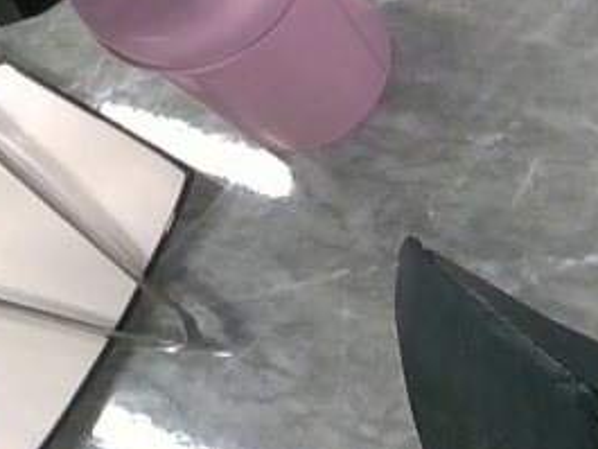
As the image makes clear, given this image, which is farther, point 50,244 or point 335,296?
point 50,244

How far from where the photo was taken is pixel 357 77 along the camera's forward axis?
0.453 metres

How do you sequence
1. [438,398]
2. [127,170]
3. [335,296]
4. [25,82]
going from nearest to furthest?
1. [438,398]
2. [335,296]
3. [127,170]
4. [25,82]

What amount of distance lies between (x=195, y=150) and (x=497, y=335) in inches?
16.94

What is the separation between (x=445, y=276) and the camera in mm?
130

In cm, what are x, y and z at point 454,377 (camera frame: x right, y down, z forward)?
(2.0, 2.0, 12.4)

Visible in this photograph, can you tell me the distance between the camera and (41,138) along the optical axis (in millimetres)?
546

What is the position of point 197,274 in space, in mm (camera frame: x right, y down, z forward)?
(-59, 28, 512)

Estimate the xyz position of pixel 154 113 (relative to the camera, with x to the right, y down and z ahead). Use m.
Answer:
(-0.089, -0.068, 0.540)

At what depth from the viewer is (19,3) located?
0.321 m

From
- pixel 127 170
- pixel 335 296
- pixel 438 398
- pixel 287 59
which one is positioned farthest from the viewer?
pixel 127 170

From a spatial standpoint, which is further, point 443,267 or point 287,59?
point 287,59

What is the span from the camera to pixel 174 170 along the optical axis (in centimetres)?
50.2

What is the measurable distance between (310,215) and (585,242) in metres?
0.139

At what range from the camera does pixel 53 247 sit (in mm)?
529

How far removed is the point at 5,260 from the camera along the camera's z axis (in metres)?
0.539

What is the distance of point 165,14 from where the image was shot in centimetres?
35.5

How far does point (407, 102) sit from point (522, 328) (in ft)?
1.278

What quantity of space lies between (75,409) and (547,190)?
0.950 ft

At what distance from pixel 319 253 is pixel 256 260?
37 mm

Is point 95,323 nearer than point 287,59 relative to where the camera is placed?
No

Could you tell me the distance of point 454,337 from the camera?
4.86 inches

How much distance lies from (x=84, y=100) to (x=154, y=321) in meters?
0.153
